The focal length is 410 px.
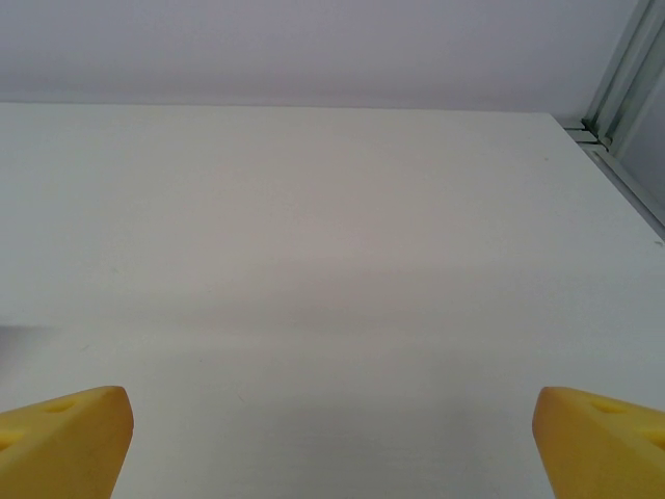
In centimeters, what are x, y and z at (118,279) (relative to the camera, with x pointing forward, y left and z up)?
(23.8, 12.7, -1.8)

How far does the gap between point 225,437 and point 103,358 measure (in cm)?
7.8

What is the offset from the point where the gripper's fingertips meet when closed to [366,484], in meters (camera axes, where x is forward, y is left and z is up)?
(0.061, -0.011, -0.055)

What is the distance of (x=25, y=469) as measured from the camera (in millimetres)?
62

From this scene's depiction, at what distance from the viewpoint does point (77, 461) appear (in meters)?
0.074

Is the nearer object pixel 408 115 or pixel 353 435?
pixel 353 435

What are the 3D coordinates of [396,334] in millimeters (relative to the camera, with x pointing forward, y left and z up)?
(207, -32, -43)

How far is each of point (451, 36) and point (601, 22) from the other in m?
0.138

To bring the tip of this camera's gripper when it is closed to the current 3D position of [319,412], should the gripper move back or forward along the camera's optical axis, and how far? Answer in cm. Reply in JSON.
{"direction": "forward", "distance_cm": 8.4}

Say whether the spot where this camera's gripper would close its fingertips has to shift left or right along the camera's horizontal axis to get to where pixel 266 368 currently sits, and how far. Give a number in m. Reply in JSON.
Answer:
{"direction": "left", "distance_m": 0.033}

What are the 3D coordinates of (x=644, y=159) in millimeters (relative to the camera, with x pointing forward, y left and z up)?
(360, -279, 80)

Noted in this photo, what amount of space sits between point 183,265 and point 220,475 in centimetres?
12.7

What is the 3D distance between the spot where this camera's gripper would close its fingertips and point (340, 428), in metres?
0.088

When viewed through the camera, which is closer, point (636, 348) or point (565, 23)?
point (636, 348)

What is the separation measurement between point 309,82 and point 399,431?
0.365m

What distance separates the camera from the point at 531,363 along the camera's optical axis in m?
0.192

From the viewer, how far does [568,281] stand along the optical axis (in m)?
0.230

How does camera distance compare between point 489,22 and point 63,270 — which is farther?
point 489,22

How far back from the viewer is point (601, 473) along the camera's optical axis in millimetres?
74

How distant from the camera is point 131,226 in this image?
275 mm

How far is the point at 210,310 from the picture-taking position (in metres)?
0.221

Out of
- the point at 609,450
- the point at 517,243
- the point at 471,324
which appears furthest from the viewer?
the point at 517,243

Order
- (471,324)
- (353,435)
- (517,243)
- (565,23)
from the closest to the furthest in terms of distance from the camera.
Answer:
(353,435), (471,324), (517,243), (565,23)

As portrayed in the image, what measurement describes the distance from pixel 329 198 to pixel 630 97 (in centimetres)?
31.6

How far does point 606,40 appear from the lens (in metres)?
0.389

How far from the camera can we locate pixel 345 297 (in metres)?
0.226

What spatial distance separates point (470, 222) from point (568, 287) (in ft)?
0.239
